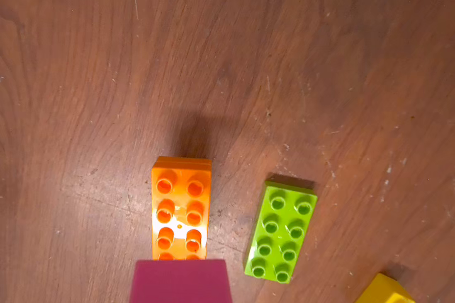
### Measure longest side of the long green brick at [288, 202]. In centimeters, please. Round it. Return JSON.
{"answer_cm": 6}

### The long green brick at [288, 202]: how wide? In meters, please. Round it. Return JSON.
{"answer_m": 0.03}

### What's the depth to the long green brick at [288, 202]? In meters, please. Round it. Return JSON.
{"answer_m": 0.18}

